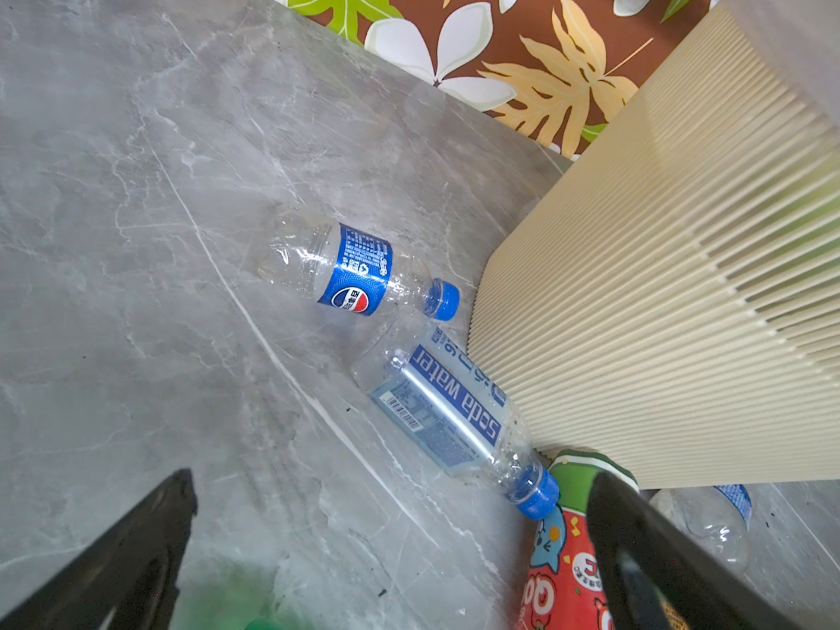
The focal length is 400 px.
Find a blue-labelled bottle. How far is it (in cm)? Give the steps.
Position in the image: (420, 376)
Endpoints: (378, 335), (553, 509)
Size in pixels = sqrt((553 - 378)^2 + (509 - 335)^2) = 247 px
Actual size ≈ 16.3 cm
Depth = focal length * actual size / size in pixels = 400 * 16.3 / 247 = 26.4 cm
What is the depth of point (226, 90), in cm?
38.3
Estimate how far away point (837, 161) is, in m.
0.141
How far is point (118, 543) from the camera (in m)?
0.072
